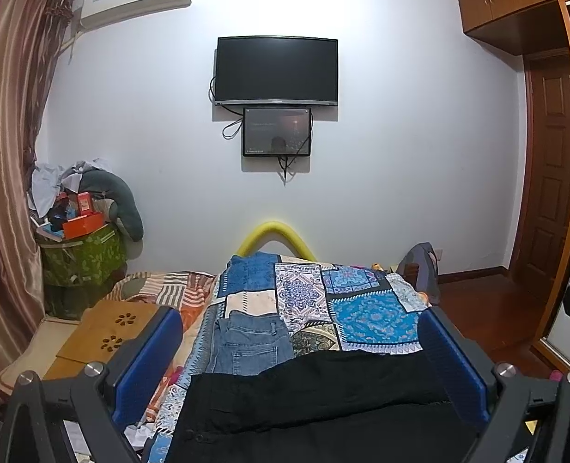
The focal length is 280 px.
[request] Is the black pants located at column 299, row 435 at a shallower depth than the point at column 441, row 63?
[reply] Yes.
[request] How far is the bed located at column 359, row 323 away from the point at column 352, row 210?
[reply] 1.17 m.
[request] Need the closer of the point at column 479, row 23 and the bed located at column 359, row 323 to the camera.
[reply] The bed located at column 359, row 323.
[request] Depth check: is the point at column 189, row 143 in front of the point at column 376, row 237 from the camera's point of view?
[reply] Yes.
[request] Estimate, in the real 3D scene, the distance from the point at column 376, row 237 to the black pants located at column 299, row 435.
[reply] 1.68 m.
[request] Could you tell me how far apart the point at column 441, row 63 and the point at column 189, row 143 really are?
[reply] 1.82 m.
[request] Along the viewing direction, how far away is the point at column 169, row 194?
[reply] 1.69 m.
